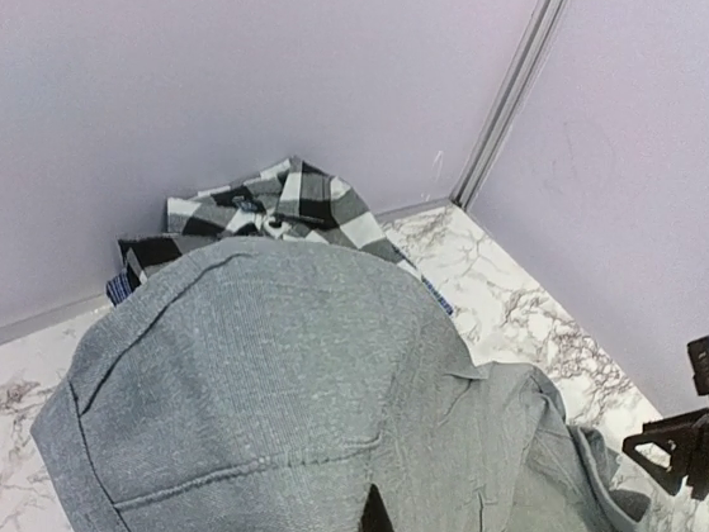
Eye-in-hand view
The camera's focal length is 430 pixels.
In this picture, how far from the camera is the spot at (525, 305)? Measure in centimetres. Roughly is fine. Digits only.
59

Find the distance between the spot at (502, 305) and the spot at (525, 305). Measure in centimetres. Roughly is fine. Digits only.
4

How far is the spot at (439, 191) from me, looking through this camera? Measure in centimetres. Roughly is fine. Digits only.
74

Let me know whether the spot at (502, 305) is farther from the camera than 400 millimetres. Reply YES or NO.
YES

